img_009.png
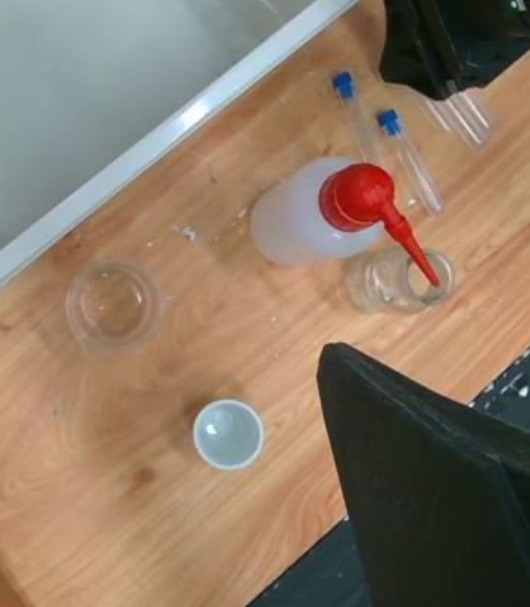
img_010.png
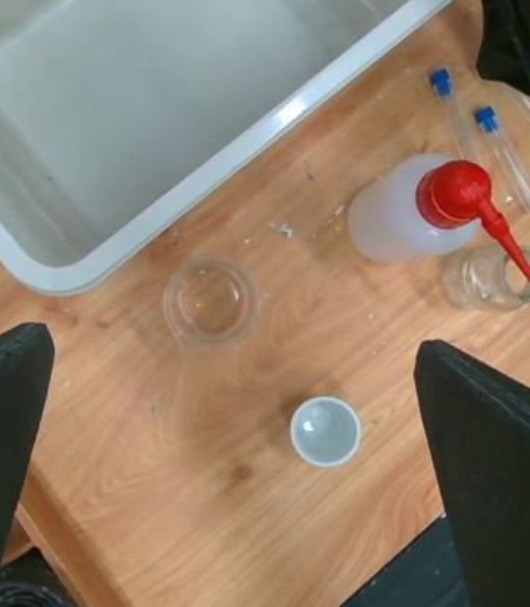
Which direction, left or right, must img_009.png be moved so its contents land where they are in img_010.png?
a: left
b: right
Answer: b
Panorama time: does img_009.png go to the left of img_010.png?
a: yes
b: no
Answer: b
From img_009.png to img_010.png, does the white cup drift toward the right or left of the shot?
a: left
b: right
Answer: b
